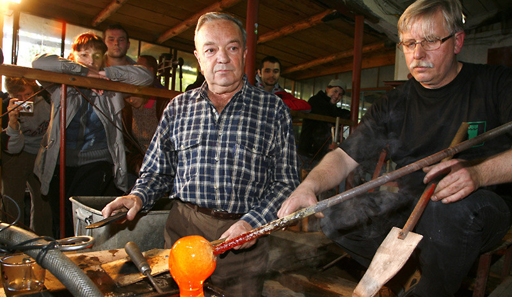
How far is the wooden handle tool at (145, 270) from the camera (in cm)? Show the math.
Opposite edges: (127, 242), (160, 293)
Actual span parallel to the image plane ≈ 31.8 cm
Span in pixels = √((160 - 127)² + (293 - 242)²) = 61 px
Focal length ≈ 310 px
Depth = focal length · actual span / span in pixels = 310 · 31.8 / 61 = 161.6 cm
